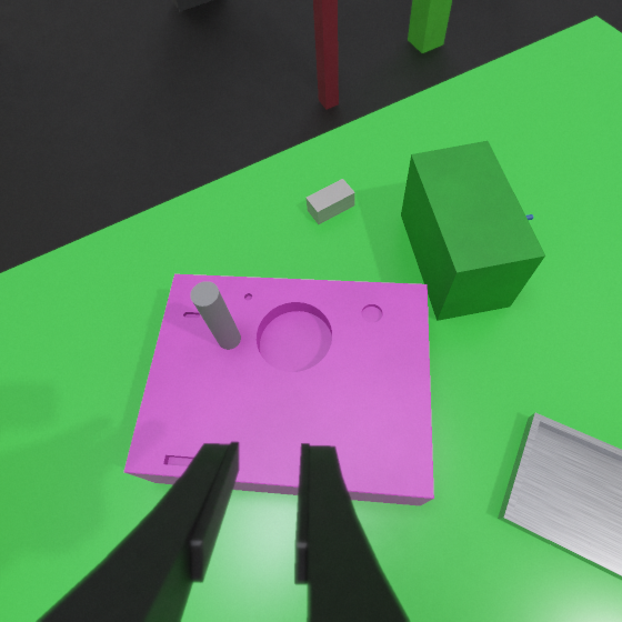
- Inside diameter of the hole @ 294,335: 54 millimetres
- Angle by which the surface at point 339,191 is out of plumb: 90 deg
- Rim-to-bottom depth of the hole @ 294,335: 15 millimetres
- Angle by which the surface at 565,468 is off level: 0 deg
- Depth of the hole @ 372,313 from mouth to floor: 4 millimetres
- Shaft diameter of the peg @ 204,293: 17 millimetres
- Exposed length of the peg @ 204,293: 65 millimetres
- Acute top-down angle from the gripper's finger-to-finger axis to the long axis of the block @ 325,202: 32 deg
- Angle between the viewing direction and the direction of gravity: 27 deg
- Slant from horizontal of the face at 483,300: 90 deg
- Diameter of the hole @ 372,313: 15 millimetres
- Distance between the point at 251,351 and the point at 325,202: 172 millimetres
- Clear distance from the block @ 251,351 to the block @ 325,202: 93 millimetres
